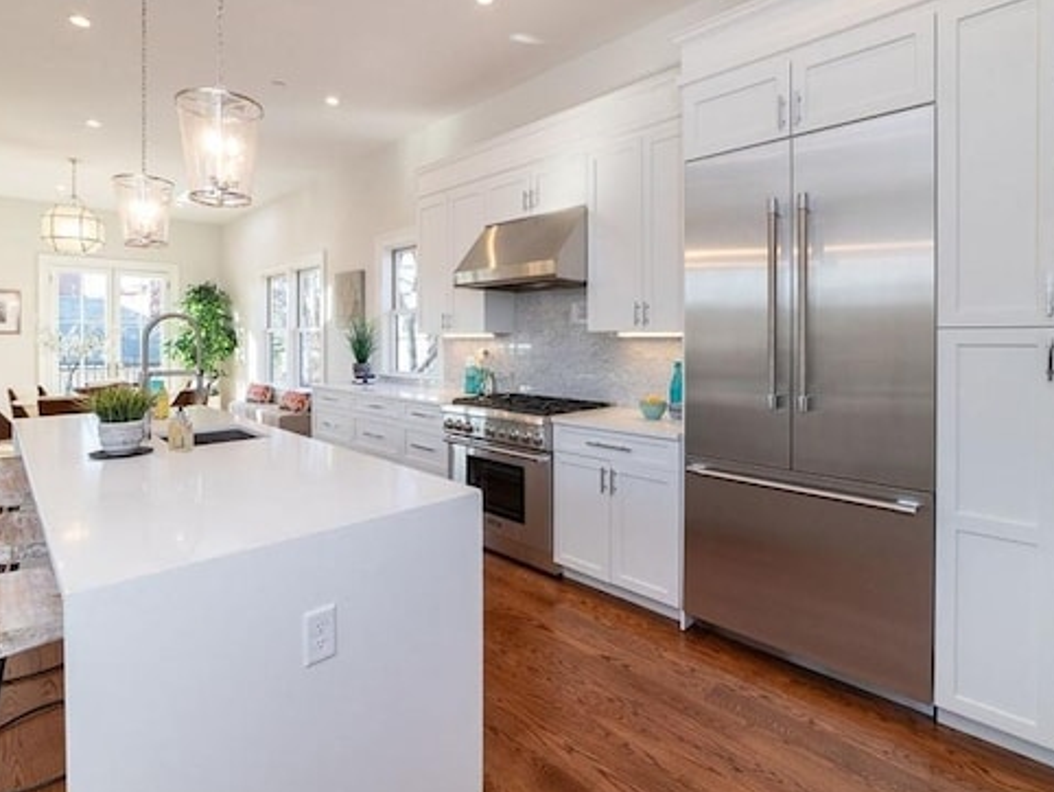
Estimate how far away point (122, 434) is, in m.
2.291
